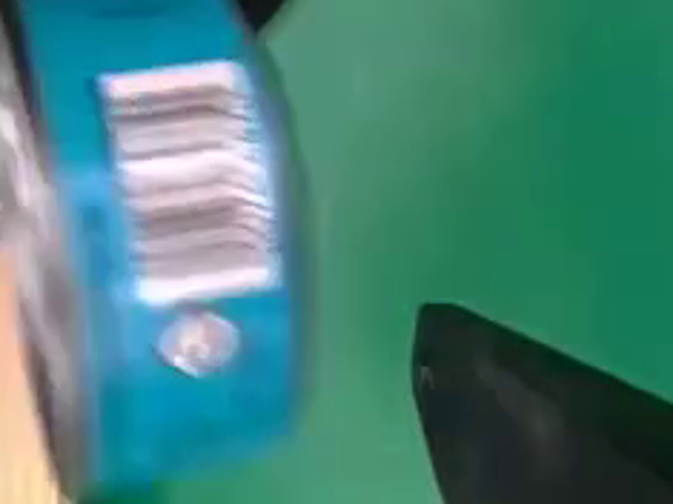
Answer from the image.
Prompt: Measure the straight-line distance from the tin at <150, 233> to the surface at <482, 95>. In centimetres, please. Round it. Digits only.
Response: 22

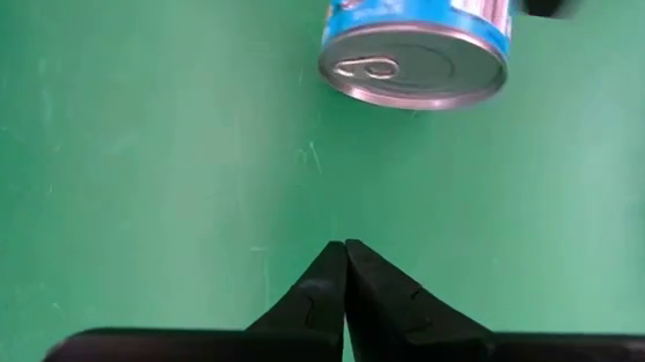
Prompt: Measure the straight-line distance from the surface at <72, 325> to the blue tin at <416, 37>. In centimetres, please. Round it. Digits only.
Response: 23

